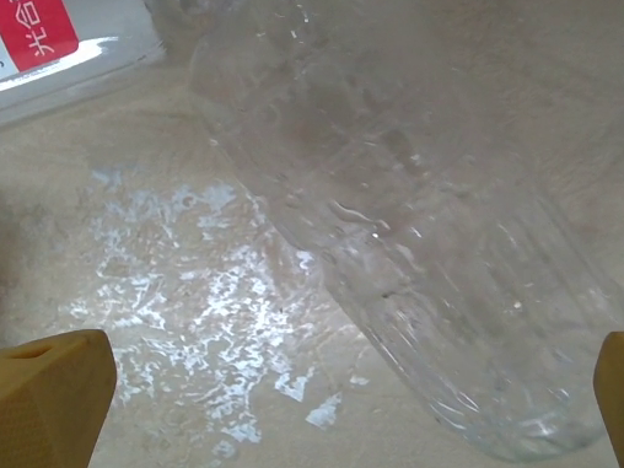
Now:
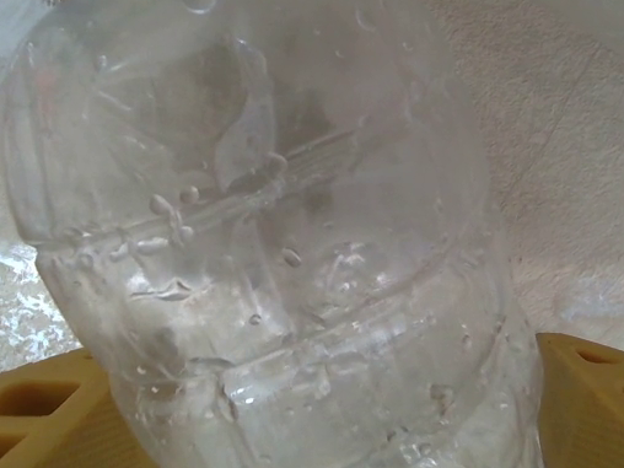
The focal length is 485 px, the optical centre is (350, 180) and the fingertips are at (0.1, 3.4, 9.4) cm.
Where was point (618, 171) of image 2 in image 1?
[519, 106]
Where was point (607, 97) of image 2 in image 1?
[504, 53]
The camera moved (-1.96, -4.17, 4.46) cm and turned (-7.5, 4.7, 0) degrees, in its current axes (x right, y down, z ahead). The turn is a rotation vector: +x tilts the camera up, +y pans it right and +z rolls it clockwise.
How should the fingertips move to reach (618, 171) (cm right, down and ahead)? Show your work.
In image 1: (519, 106)
Lens distortion: small
Corrected for the turn = (519, 106) rotated by (7.5, -4.7, 0) degrees = (480, 42)
Parallax in x = 480 − 618 = -138 px
Pixels from centre = 480 − 350 = 130 px
Depth = (focal length × move right − pixels from centre × move ahead) ÷ parallax = (485 × (-1.96) − 130 × 4.46) ÷ (-138) = (-950.6 − 579.8) ÷ (-138) = -1530.4 ÷ (-138) = 11.1 cm
Right of the camera = (x − centre x) × depth ÷ focal length = (618 − 350) × 11.1 ÷ 485 = 6.1 cm
Down from the camera = (y − centre y) × depth ÷ focal length = (171 − 180) × 11.1 ÷ 485 = -0.2 cm
Offset = (right, down, depth) − fingertips = (6.1, -0.2, 11.1) − (0.1, 3.4, 9.4) = (6.0, -3.6, 1.7) cm
Between the fingers? no
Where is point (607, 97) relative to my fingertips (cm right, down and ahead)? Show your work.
In image 1: (504, 53)
Lens distortion: small
Corrected for the turn = (504, 53) rotated by (7.5, -4.7, 0) degrees = (467, -14)
Parallax in x = 467 − 607 = -140 px
Pixels from centre = 467 − 350 = 117 px
Depth = (focal length × move right − pixels from centre × move ahead) ÷ parallax = (485 × (-1.96) − 117 × 4.46) ÷ (-140) = (-950.6 − 521.82) ÷ (-140) = -1472.42 ÷ (-140) = 10.5 cm
Right of the camera = (x − centre x) × depth ÷ focal length = (607 − 350) × 10.5 ÷ 485 = 5.6 cm
Down from the camera = (y − centre y) × depth ÷ focal length = (97 − 180) × 10.5 ÷ 485 = -1.8 cm
Offset = (right, down, depth) − fingertips = (5.6, -1.8, 10.5) − (0.1, 3.4, 9.4) = (5.5, -5.2, 1.1) cm
Between the fingers? no
